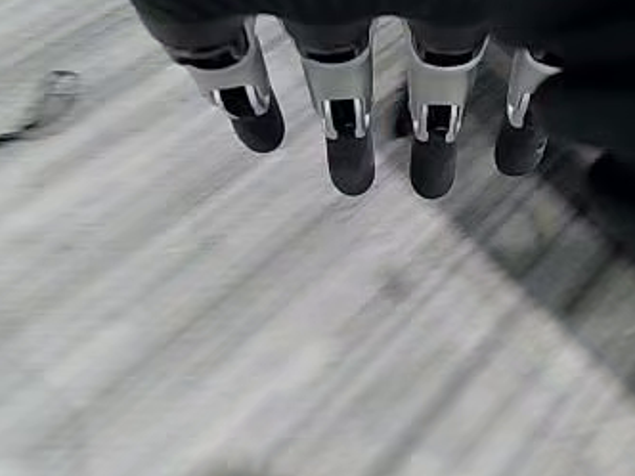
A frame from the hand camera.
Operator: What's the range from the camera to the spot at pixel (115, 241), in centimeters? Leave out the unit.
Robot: 68.4
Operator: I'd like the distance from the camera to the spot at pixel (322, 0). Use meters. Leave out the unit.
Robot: 0.088
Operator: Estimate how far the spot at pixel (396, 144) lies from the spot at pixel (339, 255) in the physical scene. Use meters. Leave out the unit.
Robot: 0.171
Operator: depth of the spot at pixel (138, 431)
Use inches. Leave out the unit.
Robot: 24.1
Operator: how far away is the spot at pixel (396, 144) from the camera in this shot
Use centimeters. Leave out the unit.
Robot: 76.0
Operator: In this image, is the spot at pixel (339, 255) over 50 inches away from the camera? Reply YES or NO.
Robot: NO
